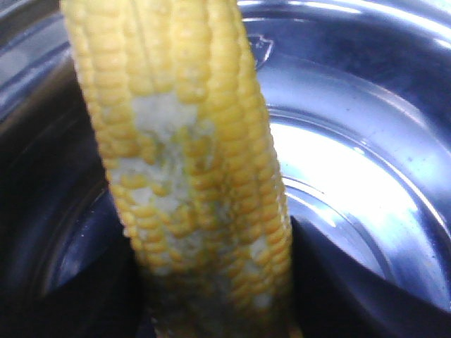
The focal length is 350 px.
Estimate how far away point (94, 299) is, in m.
0.075
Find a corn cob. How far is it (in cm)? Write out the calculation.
Position in the image: (174, 100)
Opposite edges: (109, 185), (272, 142)
Size in the image = sqrt((272 - 109)^2 + (185 - 142)^2) = 169 px
Real size ≈ 4.4 cm
Depth = focal length * real size / size in the image = 350 * 4.4 / 169 = 9.1 cm
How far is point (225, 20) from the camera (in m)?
0.083
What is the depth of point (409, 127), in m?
0.144
